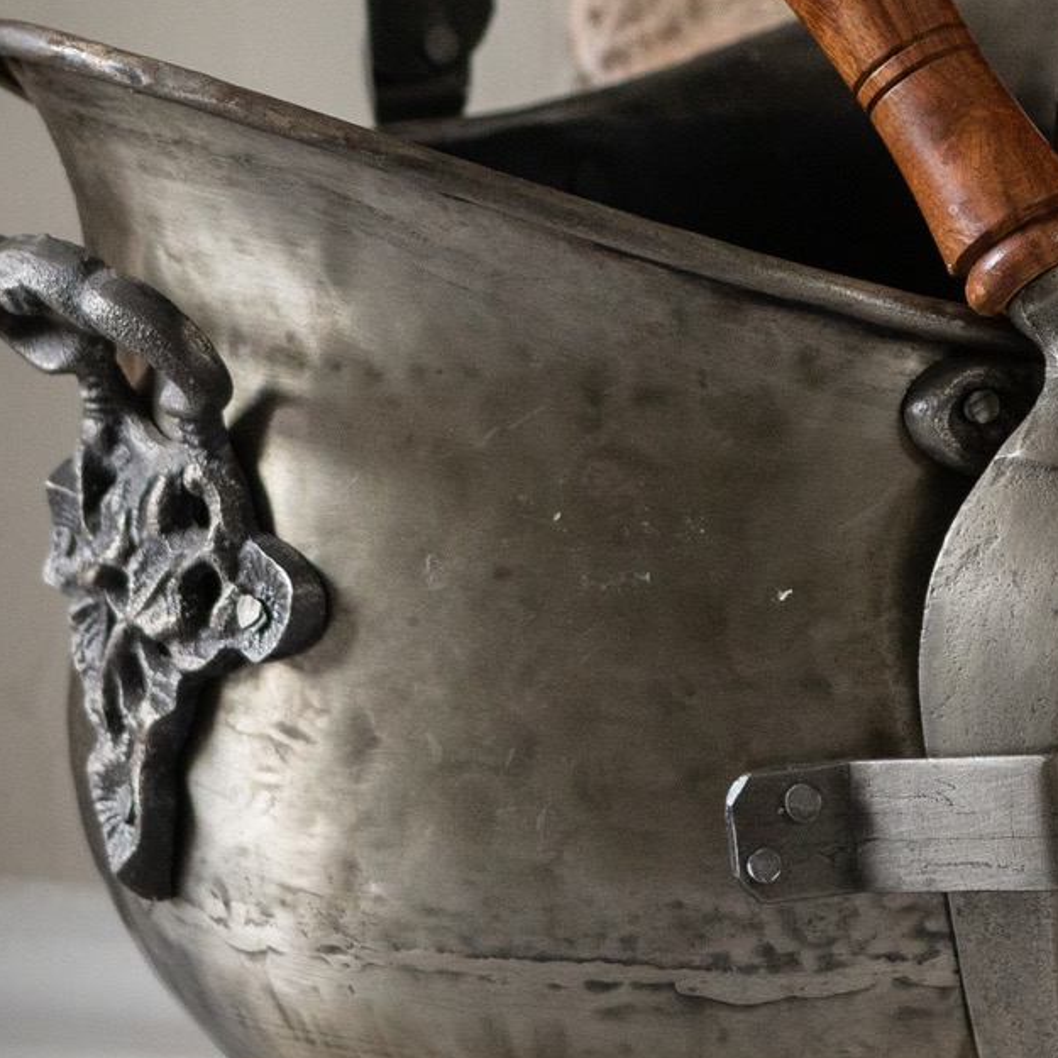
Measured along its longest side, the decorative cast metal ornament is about 11 cm.
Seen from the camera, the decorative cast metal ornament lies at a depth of 99 cm.
